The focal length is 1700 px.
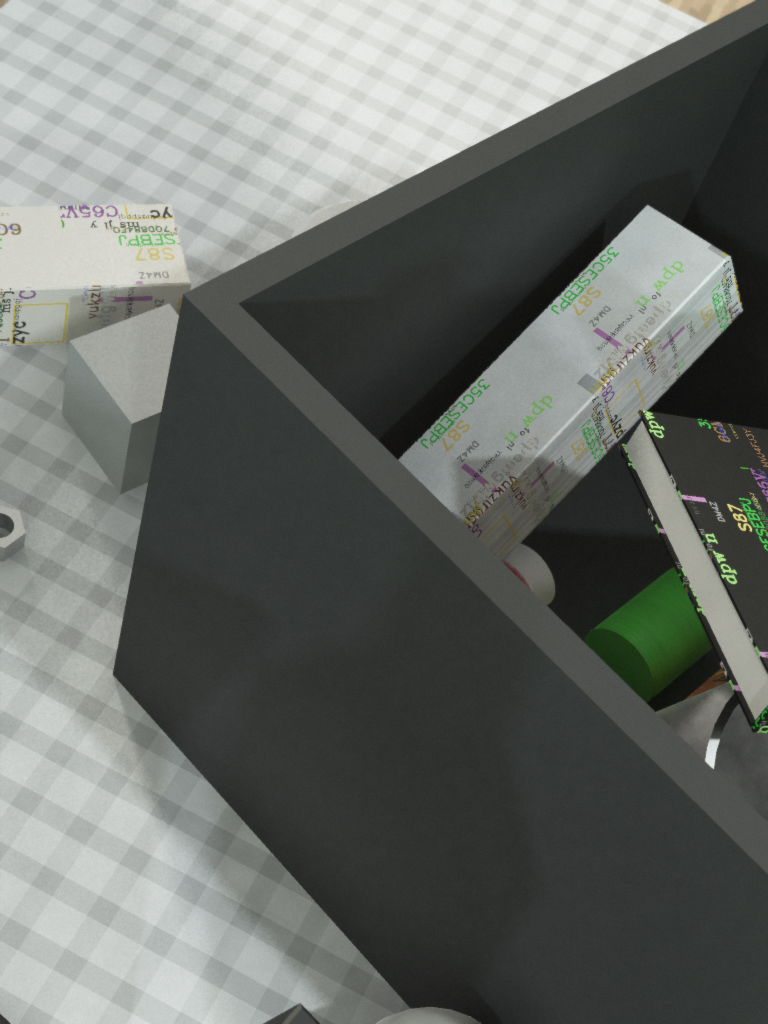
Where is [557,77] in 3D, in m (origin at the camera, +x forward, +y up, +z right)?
(0.949, 0.242, 0.097)

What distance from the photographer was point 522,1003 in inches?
21.70

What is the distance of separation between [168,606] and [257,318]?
0.133 metres

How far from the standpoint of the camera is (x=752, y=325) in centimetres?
73.3

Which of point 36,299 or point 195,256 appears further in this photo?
point 195,256

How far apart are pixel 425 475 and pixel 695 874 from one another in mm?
216

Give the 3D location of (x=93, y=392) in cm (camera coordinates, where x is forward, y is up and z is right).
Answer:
(69.9, 4.9, -11.9)

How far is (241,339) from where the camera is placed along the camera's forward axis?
0.490 metres

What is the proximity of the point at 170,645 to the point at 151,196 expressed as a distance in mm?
292

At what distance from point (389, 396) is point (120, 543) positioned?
143mm

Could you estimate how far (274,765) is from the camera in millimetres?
601

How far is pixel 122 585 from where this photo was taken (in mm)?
693

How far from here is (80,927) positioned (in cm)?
60.6

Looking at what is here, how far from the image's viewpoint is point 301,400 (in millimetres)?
481

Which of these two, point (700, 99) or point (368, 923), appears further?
point (700, 99)

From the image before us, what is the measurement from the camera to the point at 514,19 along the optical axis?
0.971 metres

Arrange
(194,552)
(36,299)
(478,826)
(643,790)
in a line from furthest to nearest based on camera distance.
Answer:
(36,299) > (194,552) > (478,826) > (643,790)
